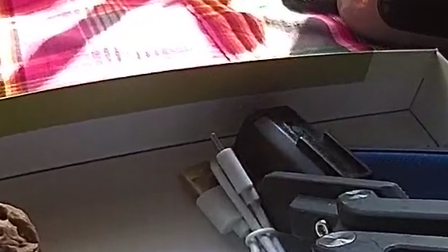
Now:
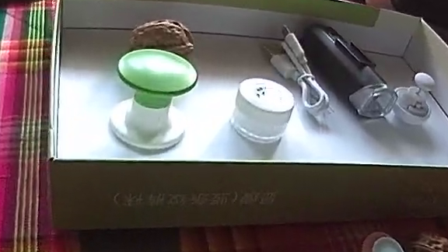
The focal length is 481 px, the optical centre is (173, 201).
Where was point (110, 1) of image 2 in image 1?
out of view
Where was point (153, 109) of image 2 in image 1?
out of view
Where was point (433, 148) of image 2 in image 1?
out of view
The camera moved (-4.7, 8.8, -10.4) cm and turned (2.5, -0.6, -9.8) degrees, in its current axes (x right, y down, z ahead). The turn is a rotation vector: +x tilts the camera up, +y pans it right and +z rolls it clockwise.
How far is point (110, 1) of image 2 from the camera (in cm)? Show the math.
In image 1: out of view, so can't triangulate
Depth by eye ≈ 24.8 cm
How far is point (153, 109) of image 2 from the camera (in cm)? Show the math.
In image 1: out of view, so can't triangulate
Depth by eye ≈ 19.6 cm
